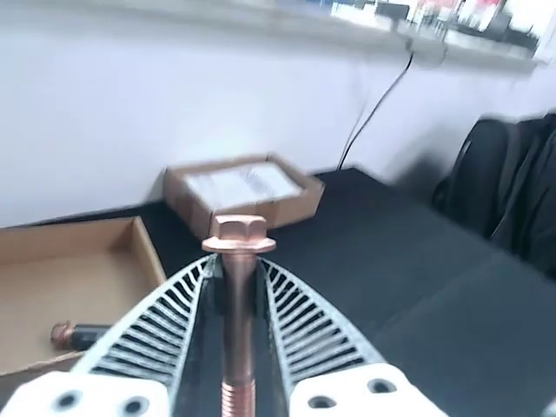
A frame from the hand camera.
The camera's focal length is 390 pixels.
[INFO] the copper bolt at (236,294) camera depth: 124 millimeters
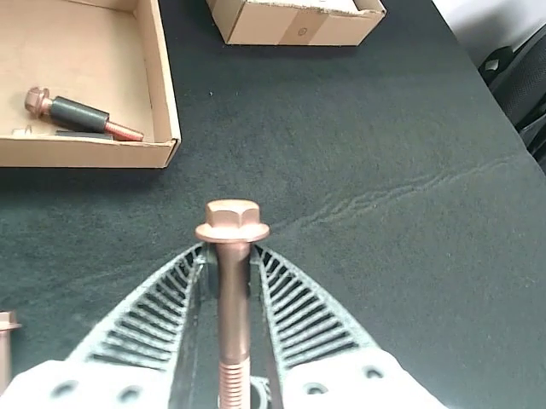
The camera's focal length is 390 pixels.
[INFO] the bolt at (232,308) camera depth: 128 millimeters
